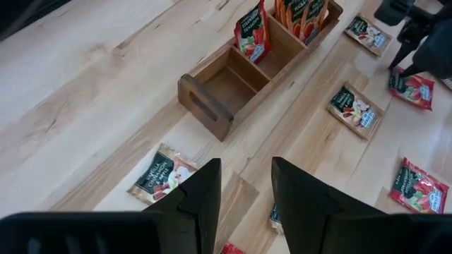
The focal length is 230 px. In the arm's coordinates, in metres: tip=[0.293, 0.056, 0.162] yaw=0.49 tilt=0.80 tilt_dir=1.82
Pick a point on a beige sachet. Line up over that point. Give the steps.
Beige sachet: at (162, 176)
Going straight down, the gripper lands at: (203, 204)
Error right in the picture: about -0.048 m
Error up in the picture: about 0.029 m
Picture right, in the arm's axes = (cos(yaw), sin(yaw)) = (cos(0.49), sin(0.49)) = (0.882, 0.471)
Picture up, in the arm's axes = (-sin(yaw), cos(yaw)) = (-0.471, 0.882)
Move = error right * picture right + error up * picture up = -0.048 * (0.882, 0.471) + 0.029 * (-0.471, 0.882) = (-0.056, 0.003) m
New position = tip + move = (0.293, 0.056) + (-0.056, 0.003) = (0.237, 0.059) m
Length of the move = sqrt((-0.056)^2 + 0.003^2) = 0.056 m
Lined up before the move (within 0.02 m)? 0.056 >= 0.02, so no
